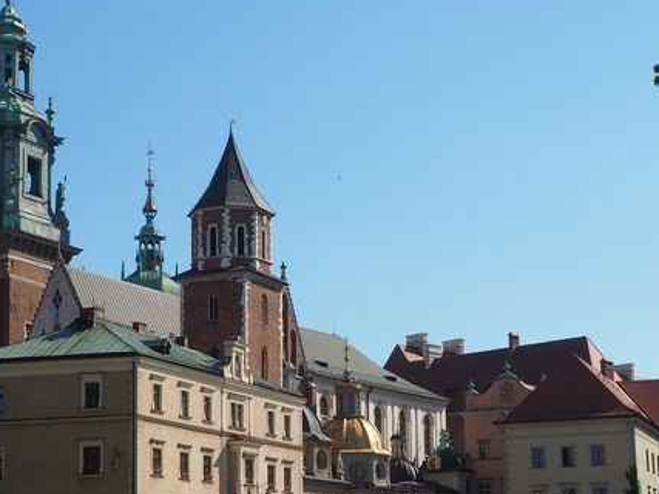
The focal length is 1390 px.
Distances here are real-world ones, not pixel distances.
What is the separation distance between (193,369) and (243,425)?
6.61 metres

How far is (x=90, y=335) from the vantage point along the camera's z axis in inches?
2765

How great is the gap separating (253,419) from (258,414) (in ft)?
2.32

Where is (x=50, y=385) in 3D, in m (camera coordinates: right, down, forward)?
(-13.62, 6.73, 67.31)

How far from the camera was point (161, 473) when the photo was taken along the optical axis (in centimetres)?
6760

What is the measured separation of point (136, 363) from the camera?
6651 centimetres

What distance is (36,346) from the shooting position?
7002 cm

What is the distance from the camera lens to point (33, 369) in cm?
6753

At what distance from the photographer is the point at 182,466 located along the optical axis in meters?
70.2

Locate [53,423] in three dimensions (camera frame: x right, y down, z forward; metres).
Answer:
(-13.34, 8.52, 66.53)

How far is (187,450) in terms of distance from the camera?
70784 mm

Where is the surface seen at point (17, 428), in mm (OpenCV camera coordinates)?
(-15133, 8791, 66858)

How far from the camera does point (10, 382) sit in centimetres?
6779

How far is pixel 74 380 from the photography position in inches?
2644
